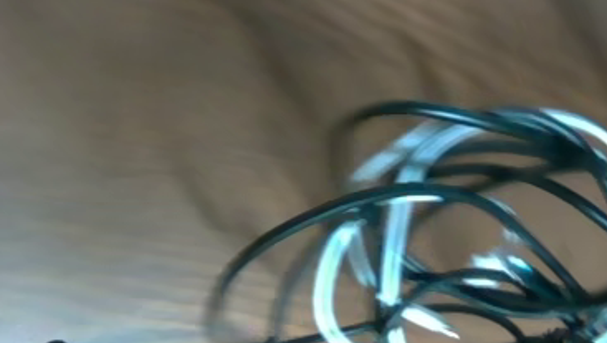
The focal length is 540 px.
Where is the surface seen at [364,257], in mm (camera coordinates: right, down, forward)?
(39, 55, 344)

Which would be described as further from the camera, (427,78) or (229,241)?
(427,78)

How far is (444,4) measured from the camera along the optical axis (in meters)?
0.385

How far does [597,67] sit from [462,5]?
0.145 m

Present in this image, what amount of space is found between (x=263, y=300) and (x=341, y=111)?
0.416 feet

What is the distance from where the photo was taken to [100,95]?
287mm

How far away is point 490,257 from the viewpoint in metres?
0.384

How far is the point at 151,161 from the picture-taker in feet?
0.970

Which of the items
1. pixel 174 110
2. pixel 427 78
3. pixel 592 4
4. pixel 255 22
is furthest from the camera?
pixel 592 4

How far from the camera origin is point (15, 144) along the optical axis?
0.884ft

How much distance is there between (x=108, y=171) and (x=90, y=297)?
66 mm

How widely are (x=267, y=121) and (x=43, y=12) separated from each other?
0.437 ft

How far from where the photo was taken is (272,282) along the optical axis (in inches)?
12.54

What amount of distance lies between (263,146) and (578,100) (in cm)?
27.3

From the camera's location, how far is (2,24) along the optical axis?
0.271m

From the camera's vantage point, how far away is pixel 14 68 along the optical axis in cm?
27.2

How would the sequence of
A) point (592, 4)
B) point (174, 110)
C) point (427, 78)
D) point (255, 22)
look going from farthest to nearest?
point (592, 4), point (427, 78), point (255, 22), point (174, 110)

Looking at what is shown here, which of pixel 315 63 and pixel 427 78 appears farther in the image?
pixel 427 78

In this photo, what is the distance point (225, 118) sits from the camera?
31.4 cm

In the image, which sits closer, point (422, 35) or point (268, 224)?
point (268, 224)

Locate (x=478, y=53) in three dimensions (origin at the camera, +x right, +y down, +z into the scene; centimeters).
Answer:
(12.9, -8.6, 39.4)

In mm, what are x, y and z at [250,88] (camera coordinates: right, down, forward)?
(-32, -49, 322)

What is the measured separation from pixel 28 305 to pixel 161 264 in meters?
0.067
